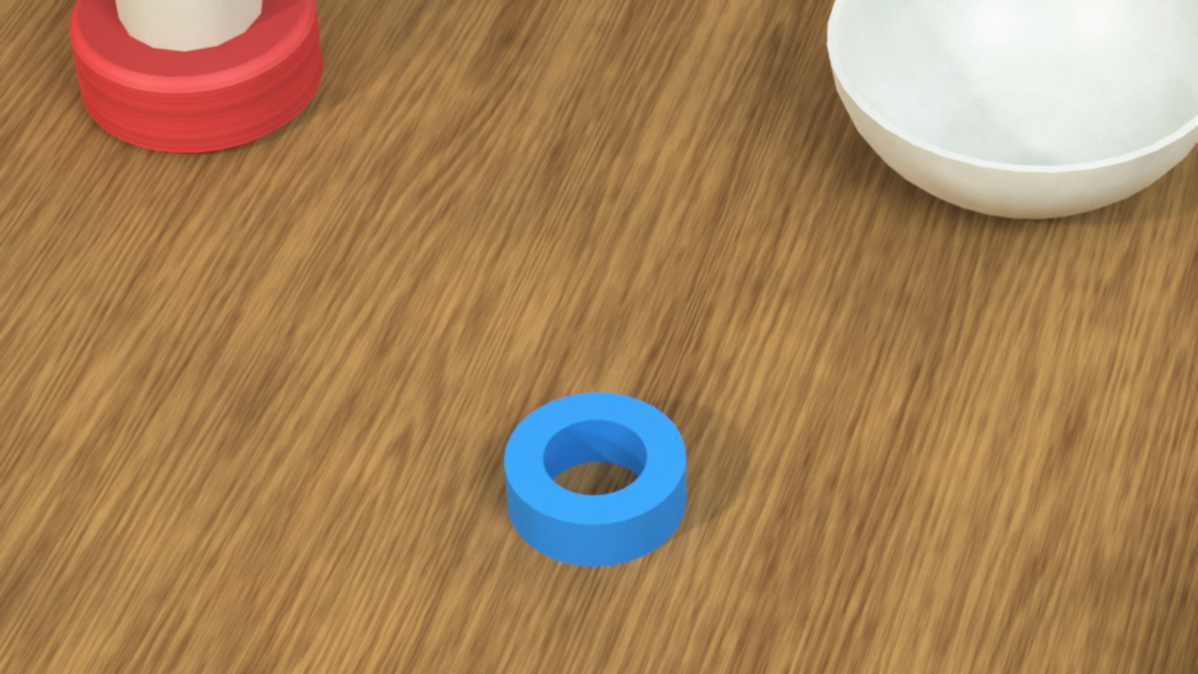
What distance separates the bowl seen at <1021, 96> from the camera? Close to 1066 millimetres.
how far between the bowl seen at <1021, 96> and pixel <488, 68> Roughly 191 millimetres.
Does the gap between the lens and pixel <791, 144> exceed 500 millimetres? yes
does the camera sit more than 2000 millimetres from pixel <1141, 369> no
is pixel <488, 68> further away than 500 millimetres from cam yes
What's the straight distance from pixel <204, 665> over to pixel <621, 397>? Around 155 millimetres, point to point.
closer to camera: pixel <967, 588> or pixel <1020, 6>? Pixel <967, 588>, I think.
